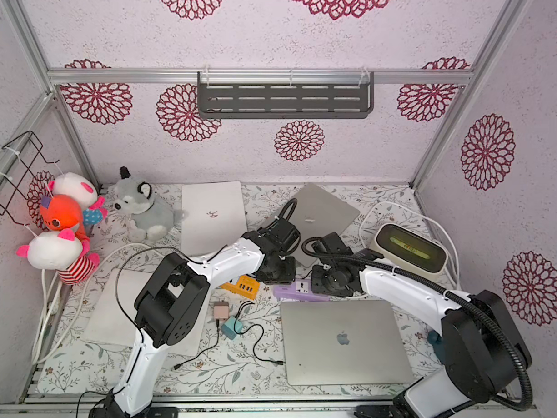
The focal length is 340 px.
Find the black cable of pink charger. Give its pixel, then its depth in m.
(218, 323), 0.902 m
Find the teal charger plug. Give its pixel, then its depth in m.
(233, 327), 0.867 m
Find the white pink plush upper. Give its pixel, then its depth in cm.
(75, 186), 95.6 cm
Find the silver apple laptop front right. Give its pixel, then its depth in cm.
(326, 342), 86.5 cm
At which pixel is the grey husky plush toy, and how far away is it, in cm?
(152, 218), 101.2 cm
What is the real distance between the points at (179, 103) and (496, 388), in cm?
97.0
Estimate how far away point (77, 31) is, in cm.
86.0
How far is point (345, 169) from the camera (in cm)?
124.8
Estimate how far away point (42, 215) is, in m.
0.91
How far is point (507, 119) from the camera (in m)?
0.86
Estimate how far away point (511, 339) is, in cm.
46.4
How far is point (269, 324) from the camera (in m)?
0.91
